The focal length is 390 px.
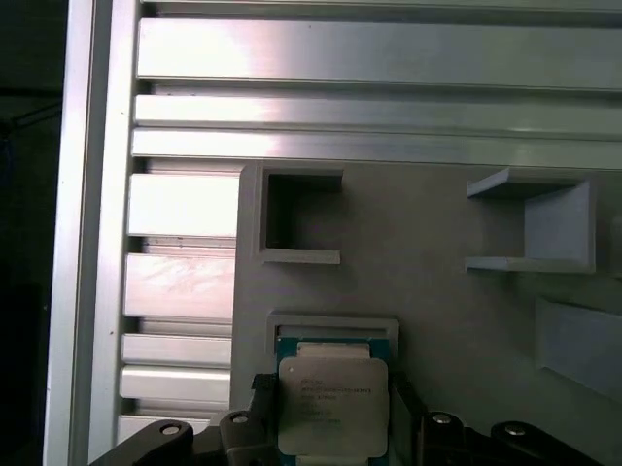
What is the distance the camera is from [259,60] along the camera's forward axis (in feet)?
0.631

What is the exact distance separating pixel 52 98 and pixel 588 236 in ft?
3.762

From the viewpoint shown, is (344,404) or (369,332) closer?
(344,404)

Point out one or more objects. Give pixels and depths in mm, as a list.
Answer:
- cpu (332, 406): 147 mm
- grey plastic fixture (457, 321): 178 mm

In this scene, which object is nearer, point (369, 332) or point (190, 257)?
point (369, 332)

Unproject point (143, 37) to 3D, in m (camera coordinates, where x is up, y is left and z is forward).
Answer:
(0.102, 0.084, 0.194)

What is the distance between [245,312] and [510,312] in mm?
124

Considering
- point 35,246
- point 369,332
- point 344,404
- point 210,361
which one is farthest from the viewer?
point 35,246

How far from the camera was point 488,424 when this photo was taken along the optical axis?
0.176m

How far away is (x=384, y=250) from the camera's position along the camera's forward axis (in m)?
0.181

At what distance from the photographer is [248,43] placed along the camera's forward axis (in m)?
0.193

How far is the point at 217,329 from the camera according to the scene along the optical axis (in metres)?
0.190

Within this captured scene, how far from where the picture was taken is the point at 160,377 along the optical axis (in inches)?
7.43

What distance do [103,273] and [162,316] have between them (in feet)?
0.121

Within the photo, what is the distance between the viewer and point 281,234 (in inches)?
6.90

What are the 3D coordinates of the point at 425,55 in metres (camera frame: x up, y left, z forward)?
(0.090, -0.058, 0.190)

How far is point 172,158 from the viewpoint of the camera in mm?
195

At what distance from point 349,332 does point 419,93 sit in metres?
0.121
